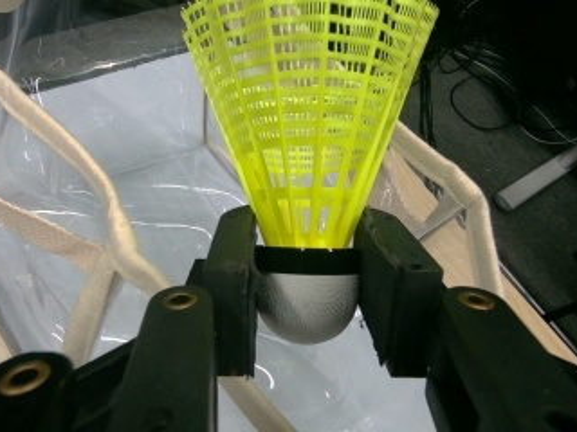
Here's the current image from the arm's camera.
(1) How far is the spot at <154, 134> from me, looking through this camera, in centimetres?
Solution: around 36.6 cm
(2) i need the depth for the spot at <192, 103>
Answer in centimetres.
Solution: around 39.4 cm
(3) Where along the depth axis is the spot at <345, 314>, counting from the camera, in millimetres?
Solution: around 92 mm
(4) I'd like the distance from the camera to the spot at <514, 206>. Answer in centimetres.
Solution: around 126.7 cm
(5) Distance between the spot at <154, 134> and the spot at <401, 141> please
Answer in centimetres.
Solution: around 27.9 cm
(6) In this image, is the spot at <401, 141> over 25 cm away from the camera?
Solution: no
